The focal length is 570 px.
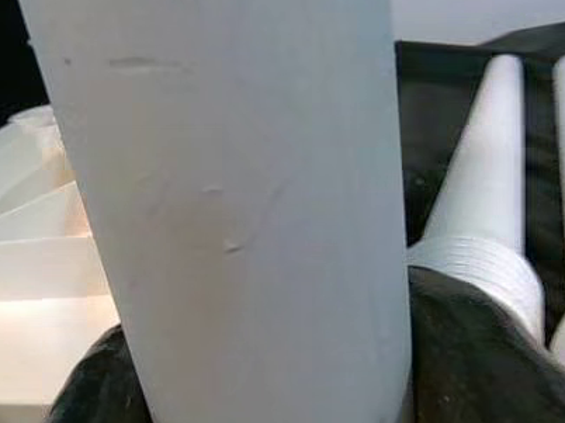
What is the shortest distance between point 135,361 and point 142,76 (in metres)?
0.032

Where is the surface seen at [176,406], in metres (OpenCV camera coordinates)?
(-0.012, 0.022, 0.062)

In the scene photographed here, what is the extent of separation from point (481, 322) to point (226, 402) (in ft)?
0.105

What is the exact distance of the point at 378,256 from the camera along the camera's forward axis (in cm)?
6.3

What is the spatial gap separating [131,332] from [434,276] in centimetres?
4.4

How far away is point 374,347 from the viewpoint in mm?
65

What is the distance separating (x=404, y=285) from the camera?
0.068 meters

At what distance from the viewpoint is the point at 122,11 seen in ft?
0.170

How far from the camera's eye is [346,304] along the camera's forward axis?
0.200 feet

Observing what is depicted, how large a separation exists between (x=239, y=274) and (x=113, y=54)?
0.024m

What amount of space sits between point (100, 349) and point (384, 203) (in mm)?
39

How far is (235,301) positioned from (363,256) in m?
0.015

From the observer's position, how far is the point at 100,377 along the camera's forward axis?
2.51 inches

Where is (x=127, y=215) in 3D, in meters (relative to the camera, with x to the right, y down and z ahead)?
(-0.016, 0.000, 0.057)

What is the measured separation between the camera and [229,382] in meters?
0.059

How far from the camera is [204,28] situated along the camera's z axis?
0.169 feet

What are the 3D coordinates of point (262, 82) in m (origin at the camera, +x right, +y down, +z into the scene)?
(-0.002, -0.012, 0.054)

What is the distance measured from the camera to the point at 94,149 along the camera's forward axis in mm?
56
